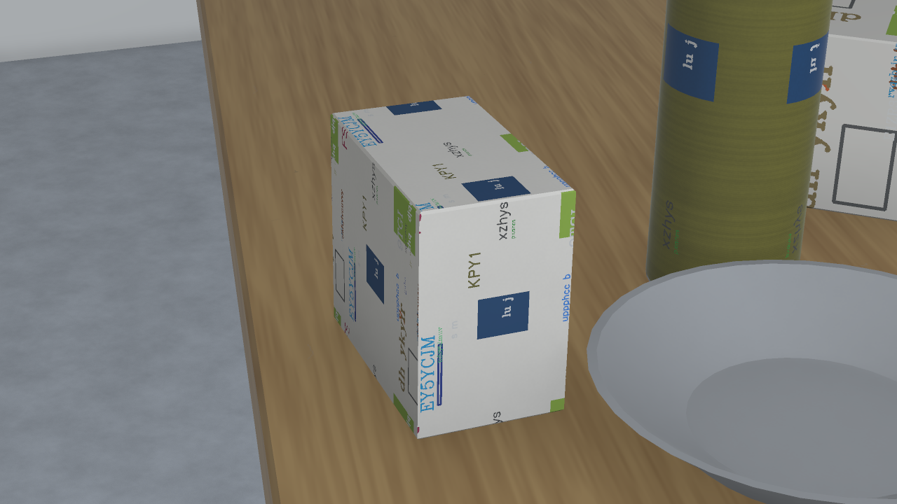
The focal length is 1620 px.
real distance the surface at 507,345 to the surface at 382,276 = 1.7 inches
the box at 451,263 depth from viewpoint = 18.1 inches
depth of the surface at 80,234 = 92.5 inches
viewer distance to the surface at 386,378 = 19.7 inches
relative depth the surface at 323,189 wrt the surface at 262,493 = -44.6 inches
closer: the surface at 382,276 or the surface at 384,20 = the surface at 382,276
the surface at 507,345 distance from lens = 18.8 inches
